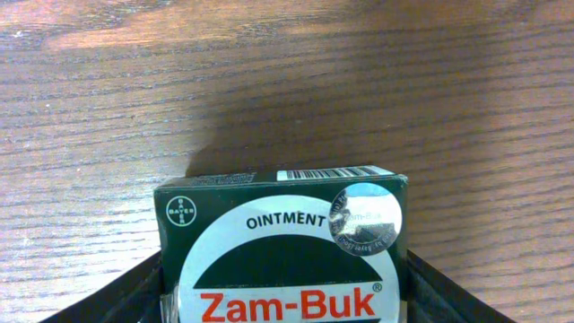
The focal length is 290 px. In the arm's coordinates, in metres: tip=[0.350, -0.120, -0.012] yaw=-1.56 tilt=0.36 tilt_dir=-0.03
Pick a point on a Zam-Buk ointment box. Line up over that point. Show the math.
Zam-Buk ointment box: pixel (278, 223)
Where the gripper would land: (283, 267)
Error right in the image ≈ -0.001 m
Error up in the image ≈ 0.021 m
Image right, in the arm's axes = (cos(yaw), sin(yaw)) = (cos(-1.56), sin(-1.56)) = (0.011, -1.000)
Image up, in the arm's axes = (-sin(yaw), cos(yaw)) = (1.000, 0.011)
Move = error right * image right + error up * image up = -0.001 * (0.011, -1.000) + 0.021 * (1.000, 0.011) = (0.021, 0.001) m
Target = tip + move = (0.350, -0.120) + (0.021, 0.001) = (0.371, -0.119) m
Length of the move = sqrt(0.021^2 + 0.001^2) = 0.021 m
Lined up before moving (within 0.02 m)? 0.021 >= 0.02, so no
